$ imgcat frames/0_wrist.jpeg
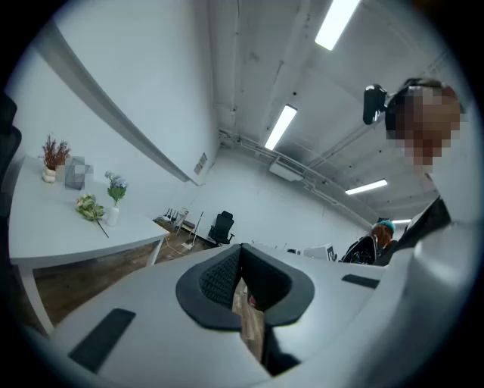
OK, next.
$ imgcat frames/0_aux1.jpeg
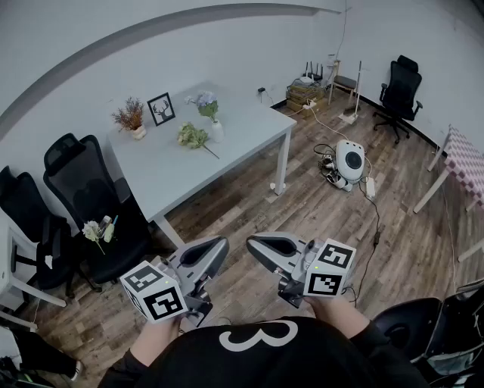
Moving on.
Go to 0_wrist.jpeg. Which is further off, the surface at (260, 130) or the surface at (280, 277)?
The surface at (260, 130)
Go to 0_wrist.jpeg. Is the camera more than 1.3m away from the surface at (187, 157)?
Yes
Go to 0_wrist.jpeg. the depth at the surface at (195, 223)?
3.05m
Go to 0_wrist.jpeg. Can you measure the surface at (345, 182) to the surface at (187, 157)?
4.37m
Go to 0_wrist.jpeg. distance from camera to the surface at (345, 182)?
2.76m
